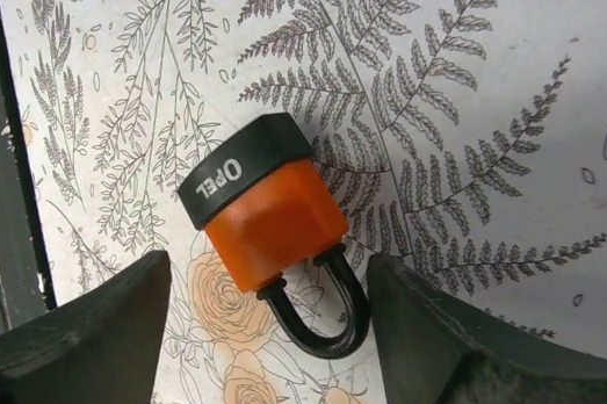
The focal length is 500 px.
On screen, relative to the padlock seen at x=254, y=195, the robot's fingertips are lower.
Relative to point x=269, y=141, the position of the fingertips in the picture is lower.
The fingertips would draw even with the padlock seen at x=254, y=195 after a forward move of 1.3 cm.
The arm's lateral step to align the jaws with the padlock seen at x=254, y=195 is 0.4 cm to the left.
